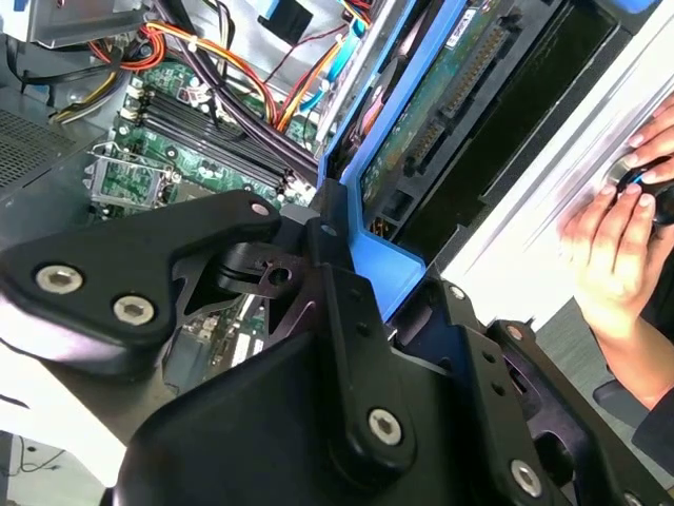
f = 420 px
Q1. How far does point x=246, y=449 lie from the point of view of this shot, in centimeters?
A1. 5.8 cm

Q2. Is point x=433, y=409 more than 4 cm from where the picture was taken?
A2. yep

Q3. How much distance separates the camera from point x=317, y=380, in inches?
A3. 3.0 in

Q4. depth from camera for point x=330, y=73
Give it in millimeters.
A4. 289 mm

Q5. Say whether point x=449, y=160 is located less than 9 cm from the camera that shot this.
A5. nope

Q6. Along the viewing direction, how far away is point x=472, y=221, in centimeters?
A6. 12.7 cm

